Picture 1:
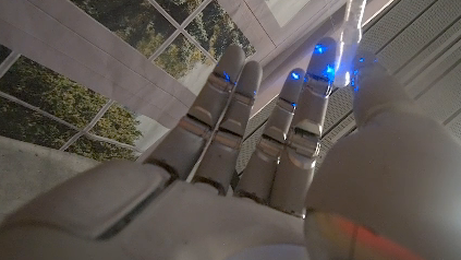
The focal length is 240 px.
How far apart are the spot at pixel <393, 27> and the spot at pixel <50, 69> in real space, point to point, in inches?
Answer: 68.2 in
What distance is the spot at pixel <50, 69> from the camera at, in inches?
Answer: 26.2 in
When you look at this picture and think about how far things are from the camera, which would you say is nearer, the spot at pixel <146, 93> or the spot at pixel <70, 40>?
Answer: The spot at pixel <70, 40>
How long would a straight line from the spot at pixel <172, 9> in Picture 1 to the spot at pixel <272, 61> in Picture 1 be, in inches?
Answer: 13.1 in
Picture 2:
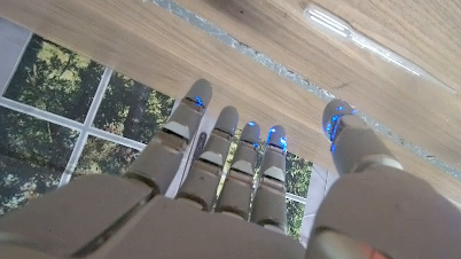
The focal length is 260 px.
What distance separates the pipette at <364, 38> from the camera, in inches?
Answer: 7.8 in
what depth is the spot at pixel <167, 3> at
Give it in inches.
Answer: 10.3 in
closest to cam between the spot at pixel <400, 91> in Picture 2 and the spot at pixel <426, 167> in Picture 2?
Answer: The spot at pixel <400, 91> in Picture 2
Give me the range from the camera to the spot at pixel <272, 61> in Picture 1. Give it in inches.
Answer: 32.2 in
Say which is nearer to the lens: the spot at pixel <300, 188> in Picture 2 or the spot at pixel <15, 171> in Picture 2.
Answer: The spot at pixel <15, 171> in Picture 2
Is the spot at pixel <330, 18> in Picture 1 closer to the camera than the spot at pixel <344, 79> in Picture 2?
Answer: No
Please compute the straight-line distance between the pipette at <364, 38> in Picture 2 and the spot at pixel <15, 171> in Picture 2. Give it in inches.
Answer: 19.9 in
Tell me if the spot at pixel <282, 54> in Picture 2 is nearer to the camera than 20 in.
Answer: Yes
